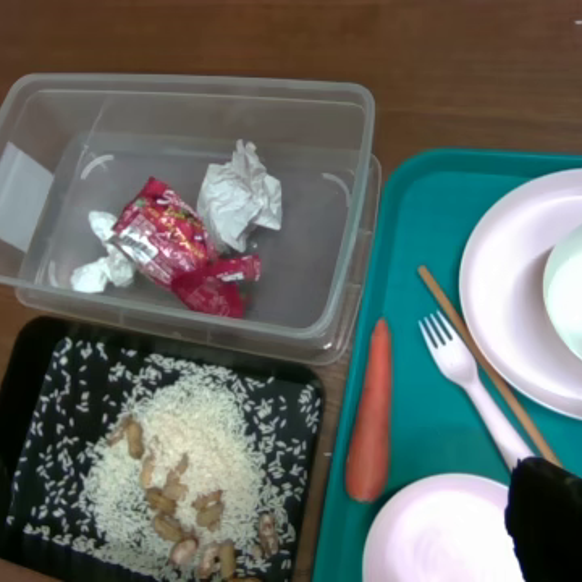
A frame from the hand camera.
To be in line with the black tray seen at (52,558), the fingertips should slide 16.7 cm left.
The side offset from the fingertips to the plate seen at (544,209) works out to 21.5 cm right.
The orange carrot seen at (367,459) is located 28.7 cm from the end effector's fingertips.
Measured in the wrist cam image, the black tray seen at (52,558)'s vertical distance from the end effector's aim line is 30.3 cm down.
The forward distance from the fingertips along the approach axis to the white fork seen at (450,354) is 25.4 cm.
The white fork seen at (450,354) lies to the gripper's right.
The forward distance from the fingertips along the approach axis to the plate seen at (544,209) is 31.5 cm.
